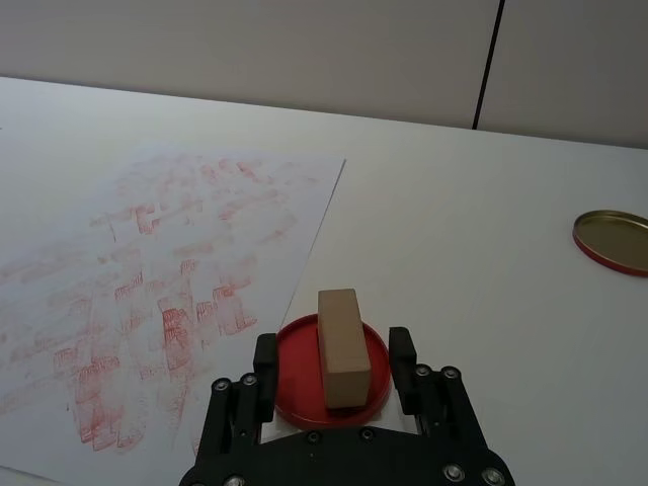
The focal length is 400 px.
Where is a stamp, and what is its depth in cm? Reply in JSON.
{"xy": [343, 345], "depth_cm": 17.1}
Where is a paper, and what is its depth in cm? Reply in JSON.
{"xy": [153, 263], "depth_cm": 27.4}
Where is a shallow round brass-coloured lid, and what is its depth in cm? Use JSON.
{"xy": [615, 242], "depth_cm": 27.6}
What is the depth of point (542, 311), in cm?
23.7
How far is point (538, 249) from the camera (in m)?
0.28
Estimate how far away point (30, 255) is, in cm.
28.1
